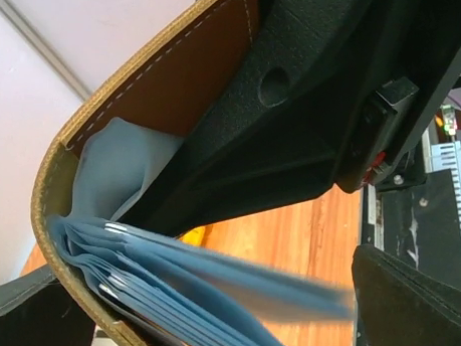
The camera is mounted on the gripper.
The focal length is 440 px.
Query: The brown leather cover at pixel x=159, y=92, left or right of the fingertips, and how much? Give it in inches.
Result: 0.6 inches to the left
Query: Estimate the distance between the camera and the brown leather cover. Give it in inches.
Result: 4.0 inches
